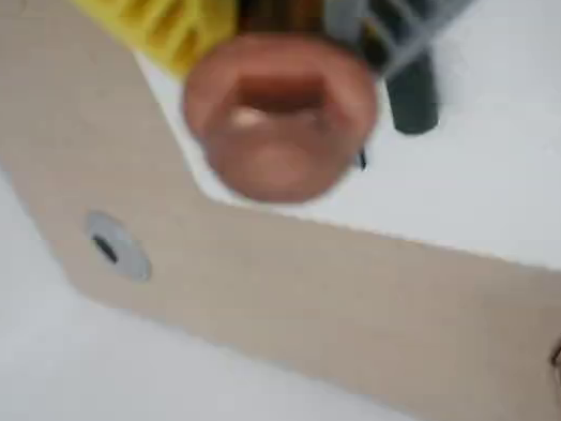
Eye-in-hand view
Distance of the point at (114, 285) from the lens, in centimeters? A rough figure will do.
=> Approximately 31 centimeters
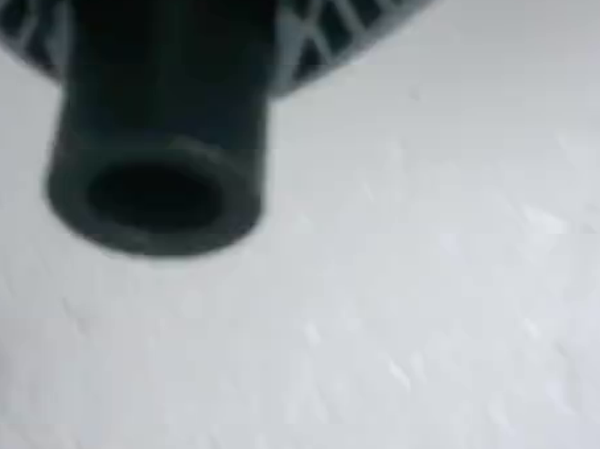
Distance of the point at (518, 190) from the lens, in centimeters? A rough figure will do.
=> Approximately 28 centimeters
